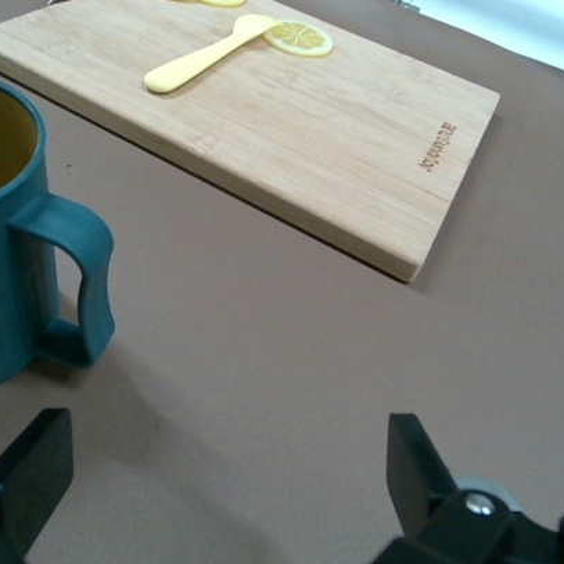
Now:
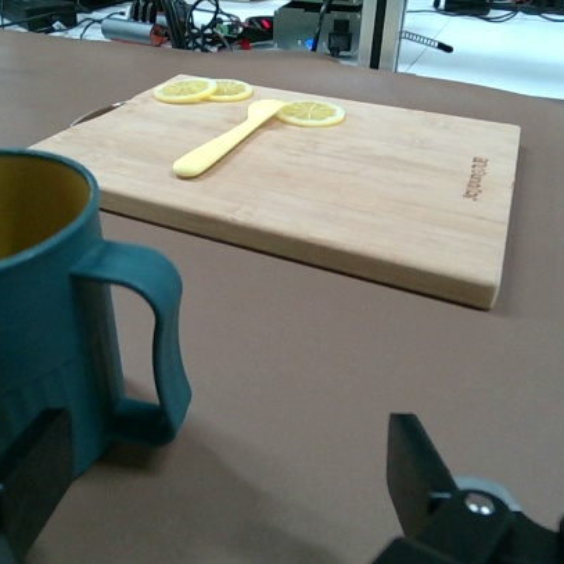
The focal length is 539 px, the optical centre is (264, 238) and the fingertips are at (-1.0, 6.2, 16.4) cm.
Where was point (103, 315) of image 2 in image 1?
[39, 253]
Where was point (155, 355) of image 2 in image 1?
[80, 301]
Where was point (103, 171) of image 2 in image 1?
[72, 68]
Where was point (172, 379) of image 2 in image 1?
[95, 318]
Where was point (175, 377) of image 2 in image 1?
[98, 316]
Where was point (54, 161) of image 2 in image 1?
[6, 92]
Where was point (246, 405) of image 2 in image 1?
[166, 338]
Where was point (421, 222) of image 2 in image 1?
[371, 185]
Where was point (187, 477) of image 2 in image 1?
[103, 396]
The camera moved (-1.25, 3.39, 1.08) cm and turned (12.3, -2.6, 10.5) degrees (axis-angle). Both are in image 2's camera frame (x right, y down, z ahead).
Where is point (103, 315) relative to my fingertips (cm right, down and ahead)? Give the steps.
Match in image 1: (39, 253)
Lens distortion: small
Corrected for the turn = (39, 253) rotated by (-12.3, 2.6, -10.5) degrees = (77, 409)
Shift in y = 409 - 315 = 94 px
Pixels from centre = 409 - 238 = 171 px
Depth = (focal length * move down - pixels from centre * move ahead) / shift = (539 * 3.39 - 171 * 1.08) / 94 = (1827.21 - 184.68) / 94 = 1642.53 / 94 = 17.5 cm
Right of the camera = (x - centre x) * depth / focal length = (103 - 264) * 17.5 / 539 = -5.2 cm
Down from the camera = (y - centre y) * depth / focal length = (315 - 238) * 17.5 / 539 = 2.5 cm
Offset = (right, down, depth) - fingertips = (-5.2, 2.5, 17.5) - (-1.0, 6.2, 16.4) = (-4.2, -3.7, 1.1) cm
Between the fingers? no
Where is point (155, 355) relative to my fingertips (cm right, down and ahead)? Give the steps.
Match in image 1: (80, 301)
Lens distortion: small
Corrected for the turn = (80, 301) rotated by (-12.3, 2.6, -10.5) degrees = (123, 453)
Shift in y = 453 - 355 = 98 px
Pixels from centre = 453 - 238 = 215 px
Depth = (focal length * move down - pixels from centre * move ahead) / shift = (539 * 3.39 - 215 * 1.08) / 98 = (1827.21 - 232.2) / 98 = 1595.01 / 98 = 16.3 cm
Right of the camera = (x - centre x) * depth / focal length = (155 - 264) * 16.3 / 539 = -3.3 cm
Down from the camera = (y - centre y) * depth / focal length = (355 - 238) * 16.3 / 539 = 3.5 cm
Offset = (right, down, depth) - fingertips = (-3.3, 3.5, 16.3) - (-1.0, 6.2, 16.4) = (-2.3, -2.7, -0.1) cm
Between the fingers? no
